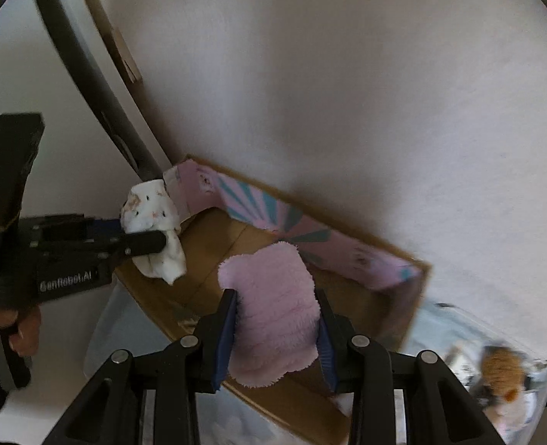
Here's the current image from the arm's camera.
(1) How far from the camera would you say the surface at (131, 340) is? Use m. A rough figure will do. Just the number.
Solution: 0.27
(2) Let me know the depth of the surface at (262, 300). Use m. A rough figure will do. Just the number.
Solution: 0.11
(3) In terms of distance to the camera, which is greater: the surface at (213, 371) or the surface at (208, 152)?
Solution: surface at (208, 152)
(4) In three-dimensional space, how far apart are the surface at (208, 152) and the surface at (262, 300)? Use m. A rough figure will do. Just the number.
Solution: 0.20
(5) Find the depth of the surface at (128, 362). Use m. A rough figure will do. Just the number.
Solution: 0.06
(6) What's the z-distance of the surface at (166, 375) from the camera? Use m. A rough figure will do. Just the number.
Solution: 0.06
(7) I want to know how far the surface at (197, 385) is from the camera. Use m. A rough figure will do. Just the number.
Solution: 0.06
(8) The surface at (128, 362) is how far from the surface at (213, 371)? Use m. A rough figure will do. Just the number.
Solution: 0.03
